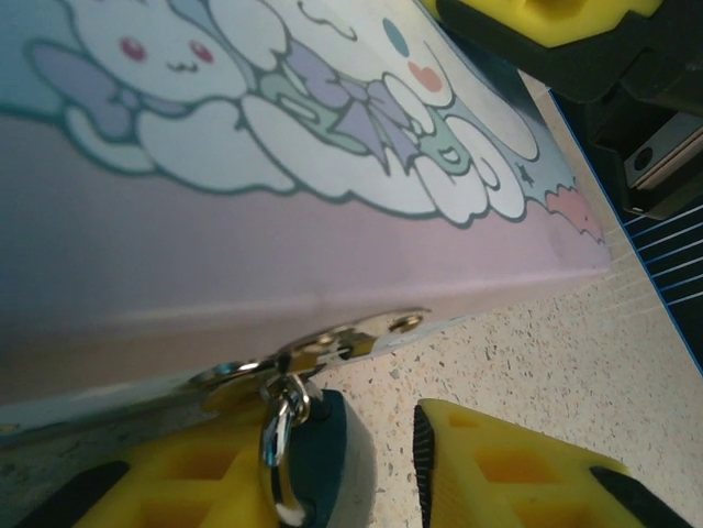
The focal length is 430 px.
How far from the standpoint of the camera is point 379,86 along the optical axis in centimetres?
6.2

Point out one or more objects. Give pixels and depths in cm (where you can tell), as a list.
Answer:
- padlock (321,455)
- pale-blue cartoon tin (275,165)
- hasp (341,336)
- thin metal shackle (278,440): 6.8 cm

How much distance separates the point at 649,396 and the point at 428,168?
1.104 feet

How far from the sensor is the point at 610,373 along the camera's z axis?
27.5 centimetres

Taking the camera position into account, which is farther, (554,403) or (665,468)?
(665,468)

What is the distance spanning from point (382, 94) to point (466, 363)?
0.137 metres

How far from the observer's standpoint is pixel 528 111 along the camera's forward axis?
10.0 centimetres

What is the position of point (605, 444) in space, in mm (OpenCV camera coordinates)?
(135, 96, 225)

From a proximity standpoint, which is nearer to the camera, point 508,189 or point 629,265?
point 508,189

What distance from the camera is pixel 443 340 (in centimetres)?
17.0

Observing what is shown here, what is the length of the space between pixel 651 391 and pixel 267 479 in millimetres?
352

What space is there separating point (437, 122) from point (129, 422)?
0.083 metres

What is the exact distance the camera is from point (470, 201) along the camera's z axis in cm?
6.4

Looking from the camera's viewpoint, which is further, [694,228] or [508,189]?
[694,228]

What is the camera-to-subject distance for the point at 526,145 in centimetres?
8.9

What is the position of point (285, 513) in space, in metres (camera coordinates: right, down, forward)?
(-0.010, 0.039, 0.067)

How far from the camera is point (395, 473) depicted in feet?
0.413

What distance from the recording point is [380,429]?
0.424 feet
